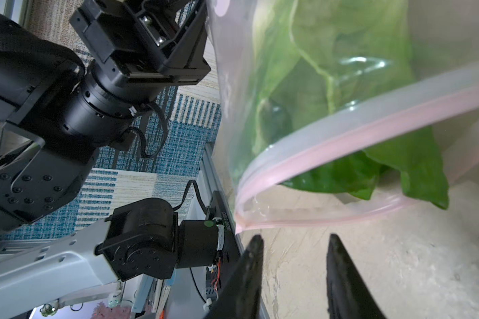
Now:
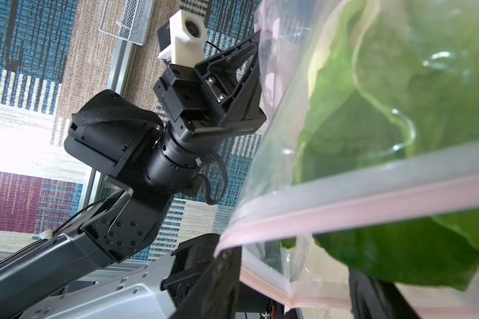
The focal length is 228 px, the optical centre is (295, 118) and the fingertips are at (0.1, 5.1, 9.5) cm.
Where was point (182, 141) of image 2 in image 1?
[114, 86]
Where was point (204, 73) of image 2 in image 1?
[138, 10]
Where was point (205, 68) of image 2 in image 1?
[139, 5]
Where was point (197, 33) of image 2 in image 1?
out of view
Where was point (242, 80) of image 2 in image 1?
[185, 24]
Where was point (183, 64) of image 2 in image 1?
out of view
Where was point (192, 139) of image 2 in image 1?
[127, 84]
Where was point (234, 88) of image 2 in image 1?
[176, 32]
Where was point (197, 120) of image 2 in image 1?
[132, 64]
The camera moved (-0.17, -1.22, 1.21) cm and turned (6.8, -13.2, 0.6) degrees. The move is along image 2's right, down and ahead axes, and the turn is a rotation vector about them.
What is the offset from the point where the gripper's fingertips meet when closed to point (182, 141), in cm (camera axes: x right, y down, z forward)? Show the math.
In image 1: (114, 86)
Lens distortion: small, but non-square pixels can throw off triangulation
Depth by eye: about 23.1 cm
Right of the camera = (x - centre x) * depth / focal length = (182 - 295) * 23.1 / 228 = -11.4 cm
Down from the camera = (y - centre y) * depth / focal length = (141 - 118) * 23.1 / 228 = 2.3 cm
Offset = (right, down, depth) - fingertips = (-11.4, 2.3, 23.1) - (0.1, 5.1, 9.5) = (-11.5, -2.8, 13.6) cm
Is that point where the fingertips would close? no
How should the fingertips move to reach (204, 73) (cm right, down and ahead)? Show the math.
In image 1: (138, 10)
Lens distortion: small, but non-square pixels can throw off triangulation
Depth by eye: about 23.1 cm
Right of the camera: about -9.2 cm
Down from the camera: about -4.3 cm
Offset = (right, down, depth) - fingertips = (-9.2, -4.3, 23.1) - (0.1, 5.1, 9.5) = (-9.3, -9.4, 13.6) cm
Is that point where the fingertips would close? no
